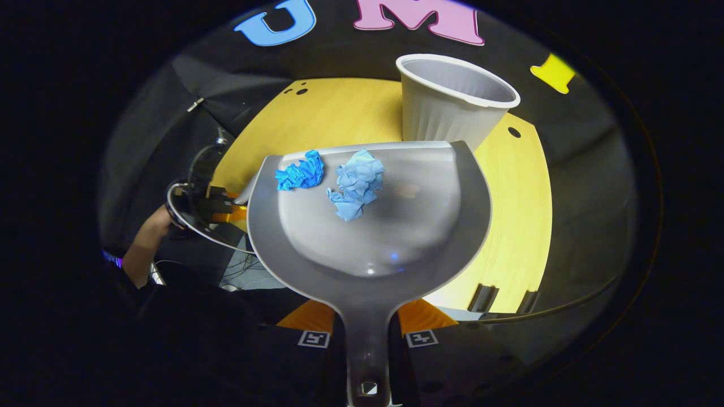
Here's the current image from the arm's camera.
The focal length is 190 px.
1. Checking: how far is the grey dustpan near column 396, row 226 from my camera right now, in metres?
About 0.144 m
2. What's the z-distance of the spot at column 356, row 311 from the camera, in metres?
About 0.092 m
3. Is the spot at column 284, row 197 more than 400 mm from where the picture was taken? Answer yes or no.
No
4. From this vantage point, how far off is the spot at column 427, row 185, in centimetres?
About 14.9 cm
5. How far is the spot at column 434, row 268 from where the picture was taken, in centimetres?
About 11.6 cm
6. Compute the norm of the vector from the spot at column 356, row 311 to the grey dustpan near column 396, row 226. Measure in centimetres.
About 8.0 cm
